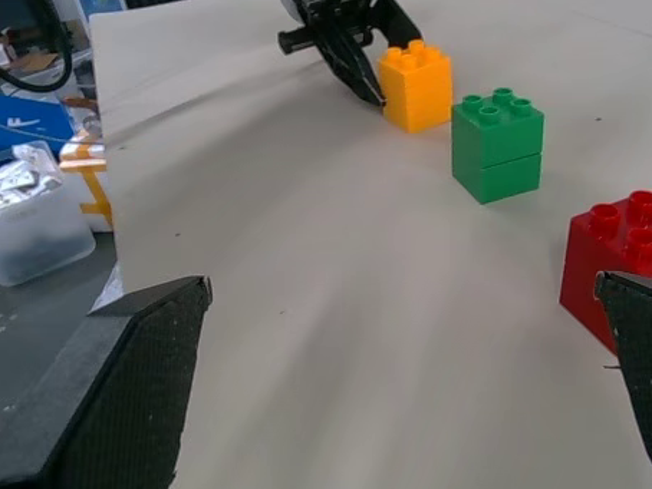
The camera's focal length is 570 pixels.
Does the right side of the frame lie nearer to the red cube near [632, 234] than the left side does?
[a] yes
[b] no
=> a
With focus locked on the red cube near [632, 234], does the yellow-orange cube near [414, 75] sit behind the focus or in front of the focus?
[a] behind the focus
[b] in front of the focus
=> a
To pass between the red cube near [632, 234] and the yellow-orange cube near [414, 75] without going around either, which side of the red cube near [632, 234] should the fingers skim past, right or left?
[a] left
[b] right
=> a
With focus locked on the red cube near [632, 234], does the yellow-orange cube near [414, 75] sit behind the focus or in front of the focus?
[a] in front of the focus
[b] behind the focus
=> b
